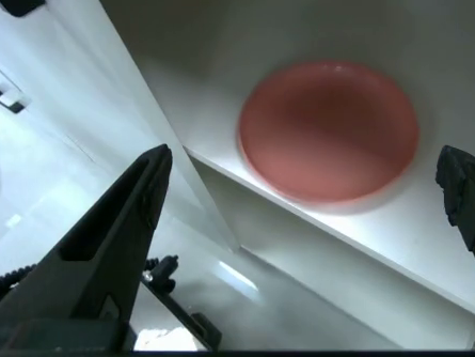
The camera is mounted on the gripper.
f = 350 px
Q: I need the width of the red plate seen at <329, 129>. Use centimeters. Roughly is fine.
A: 17 centimeters
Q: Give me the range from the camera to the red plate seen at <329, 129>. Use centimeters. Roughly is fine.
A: 33 centimeters
